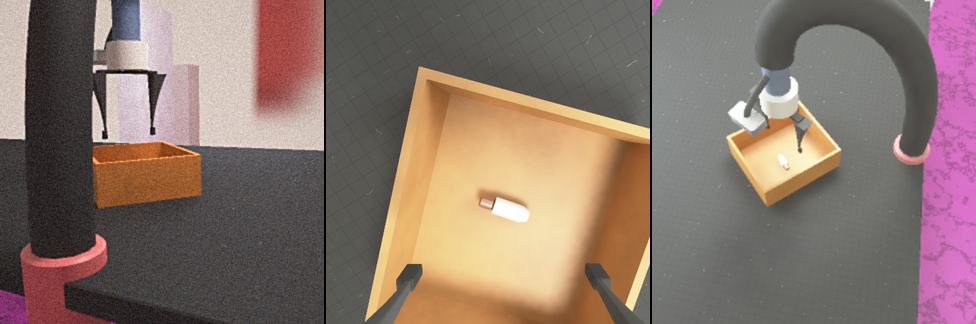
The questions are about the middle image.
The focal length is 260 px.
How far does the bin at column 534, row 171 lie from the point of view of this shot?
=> 23.6cm
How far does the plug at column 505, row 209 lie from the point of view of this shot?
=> 22.7cm
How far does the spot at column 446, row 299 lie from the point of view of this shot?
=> 25.8cm
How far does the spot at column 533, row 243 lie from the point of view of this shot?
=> 24.5cm
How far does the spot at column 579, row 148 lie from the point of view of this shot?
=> 23.0cm
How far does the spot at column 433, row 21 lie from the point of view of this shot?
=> 22.8cm
